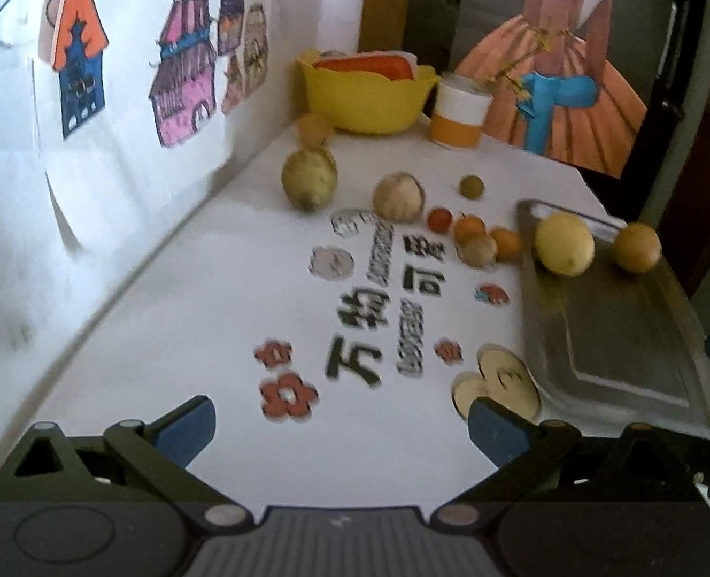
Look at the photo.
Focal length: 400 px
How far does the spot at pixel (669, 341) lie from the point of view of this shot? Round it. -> The camera is 11 in from the spot at pixel (669, 341).
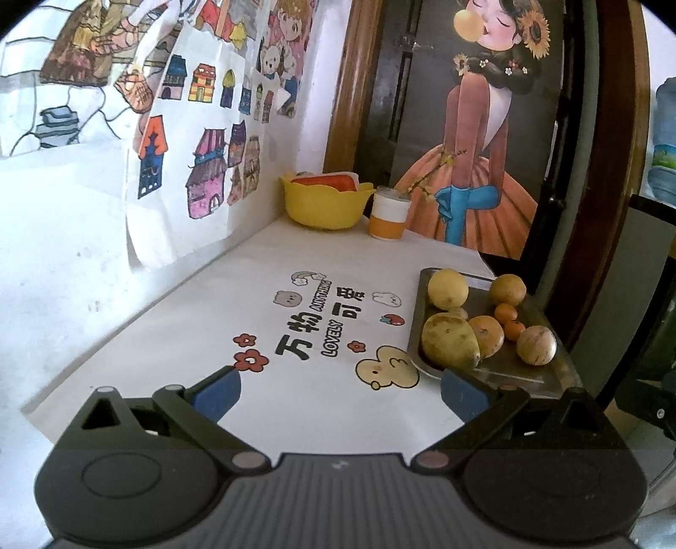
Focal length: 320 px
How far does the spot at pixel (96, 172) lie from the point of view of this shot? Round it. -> The camera is 7 in from the spot at pixel (96, 172).
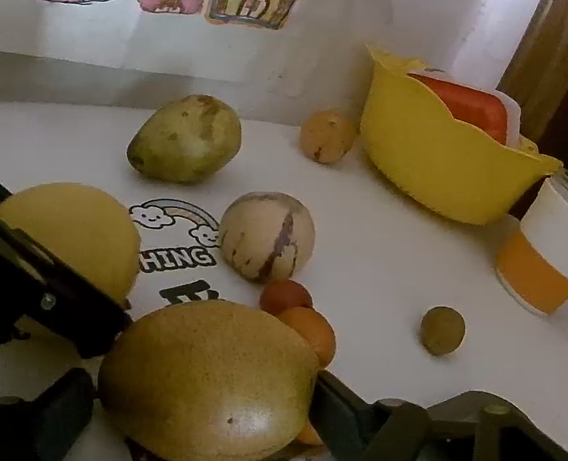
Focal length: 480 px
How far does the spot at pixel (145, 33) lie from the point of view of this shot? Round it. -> The camera is 12 in from the spot at pixel (145, 33).
